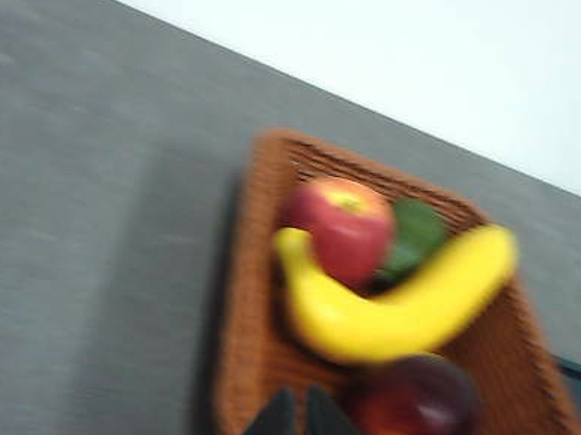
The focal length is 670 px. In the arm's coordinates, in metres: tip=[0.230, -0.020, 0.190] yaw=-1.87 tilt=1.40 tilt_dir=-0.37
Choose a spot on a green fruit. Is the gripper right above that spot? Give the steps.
Green fruit: at (419, 228)
Where the gripper would land: below the picture
Error right in the picture: about 0.123 m
Error up in the picture: about 0.300 m
Picture right, in the arm's axes = (cos(yaw), sin(yaw)) = (cos(-1.87), sin(-1.87)) = (-0.295, -0.956)
Picture up, in the arm's axes = (-sin(yaw), cos(yaw)) = (0.956, -0.295)
Move = error right * picture right + error up * picture up = 0.123 * (-0.295, -0.956) + 0.300 * (0.956, -0.295) = (0.251, -0.206) m
Target = tip + move = (0.230, -0.020) + (0.251, -0.206) = (0.481, -0.226) m
Distance to move = sqrt(0.251^2 + (-0.206)^2) = 0.325 m
Lined up (within 0.02 m)? 0.325 >= 0.02, so no
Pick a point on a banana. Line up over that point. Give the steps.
Banana: at (353, 329)
Where the gripper would land: below the picture
Error right in the picture: about 0.077 m
Error up in the picture: about 0.192 m
Picture right, in the arm's axes = (cos(yaw), sin(yaw)) = (cos(-1.87), sin(-1.87)) = (-0.295, -0.956)
Picture up, in the arm's axes = (-sin(yaw), cos(yaw)) = (0.956, -0.295)
Move = error right * picture right + error up * picture up = 0.077 * (-0.295, -0.956) + 0.192 * (0.956, -0.295) = (0.161, -0.130) m
Target = tip + move = (0.230, -0.020) + (0.161, -0.130) = (0.391, -0.150) m
Distance to move = sqrt(0.161^2 + (-0.130)^2) = 0.207 m
Lined up to begin with (within 0.02 m)? 0.207 >= 0.02, so no
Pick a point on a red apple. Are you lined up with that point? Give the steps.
Red apple: at (346, 218)
Where the gripper would land: below the picture
Error right in the picture: about 0.062 m
Error up in the picture: about 0.251 m
Picture right, in the arm's axes = (cos(yaw), sin(yaw)) = (cos(-1.87), sin(-1.87)) = (-0.295, -0.956)
Picture up, in the arm's axes = (-sin(yaw), cos(yaw)) = (0.956, -0.295)
Move = error right * picture right + error up * picture up = 0.062 * (-0.295, -0.956) + 0.251 * (0.956, -0.295) = (0.222, -0.133) m
Target = tip + move = (0.230, -0.020) + (0.222, -0.133) = (0.452, -0.153) m
Distance to move = sqrt(0.222^2 + (-0.133)^2) = 0.259 m
Lined up (within 0.02 m)? 0.259 >= 0.02, so no
